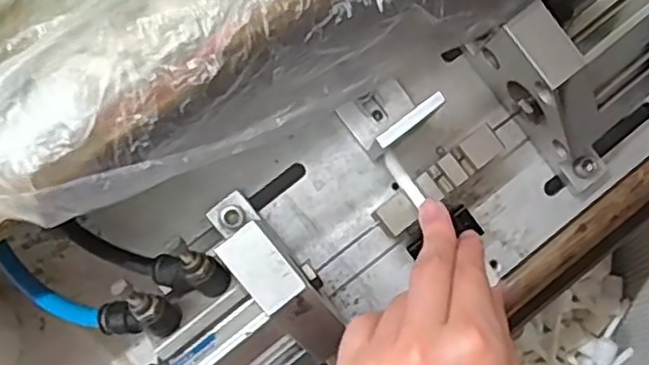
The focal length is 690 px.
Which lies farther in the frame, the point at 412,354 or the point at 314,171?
the point at 314,171

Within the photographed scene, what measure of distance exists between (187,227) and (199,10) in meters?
0.14

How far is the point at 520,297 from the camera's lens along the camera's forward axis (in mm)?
361

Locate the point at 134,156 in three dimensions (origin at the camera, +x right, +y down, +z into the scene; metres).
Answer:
(-0.068, -0.009, 0.260)

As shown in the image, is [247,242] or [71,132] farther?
[247,242]

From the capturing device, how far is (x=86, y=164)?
256 mm

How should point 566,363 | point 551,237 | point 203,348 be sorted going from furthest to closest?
1. point 566,363
2. point 551,237
3. point 203,348

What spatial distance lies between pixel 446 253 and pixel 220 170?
129mm

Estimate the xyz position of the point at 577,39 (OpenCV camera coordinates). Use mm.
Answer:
(115, -65, 305)

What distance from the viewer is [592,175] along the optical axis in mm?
341

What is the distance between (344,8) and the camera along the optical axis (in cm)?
25.9

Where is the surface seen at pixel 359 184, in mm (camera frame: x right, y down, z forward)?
(19, 1, 359)

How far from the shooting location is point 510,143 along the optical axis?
360 millimetres

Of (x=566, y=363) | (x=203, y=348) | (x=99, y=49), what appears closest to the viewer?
(x=99, y=49)

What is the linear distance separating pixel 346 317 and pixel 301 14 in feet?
0.54

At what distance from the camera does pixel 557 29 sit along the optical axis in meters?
0.29

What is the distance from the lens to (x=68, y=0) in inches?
11.55

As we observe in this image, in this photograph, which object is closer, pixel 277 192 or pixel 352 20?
pixel 352 20

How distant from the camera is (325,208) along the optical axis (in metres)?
0.36

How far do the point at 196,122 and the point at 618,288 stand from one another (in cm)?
47.8

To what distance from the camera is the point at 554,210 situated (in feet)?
1.18

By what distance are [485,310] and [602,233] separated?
147 mm

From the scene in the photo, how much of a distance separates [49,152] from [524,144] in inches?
9.03
